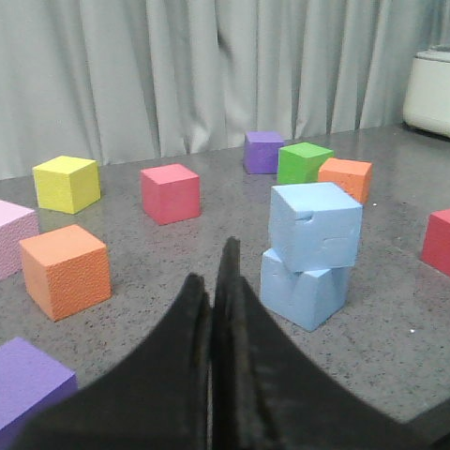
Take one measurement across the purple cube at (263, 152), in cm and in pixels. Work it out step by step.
Physical size ≈ 7.4 cm
Edge pixels: (263, 131), (263, 172)
Apparent size = 172 − 131 = 41 px
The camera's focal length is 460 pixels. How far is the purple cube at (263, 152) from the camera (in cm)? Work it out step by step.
Depth = focal length × physical size ÷ apparent size = 460 × 7.4 ÷ 41 = 83.0 cm
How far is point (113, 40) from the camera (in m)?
0.74
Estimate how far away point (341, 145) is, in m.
0.96
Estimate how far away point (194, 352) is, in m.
0.09
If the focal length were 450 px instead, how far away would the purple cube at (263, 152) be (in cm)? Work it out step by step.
Depth = focal length × physical size ÷ apparent size = 450 × 7.4 ÷ 41 = 81.2 cm
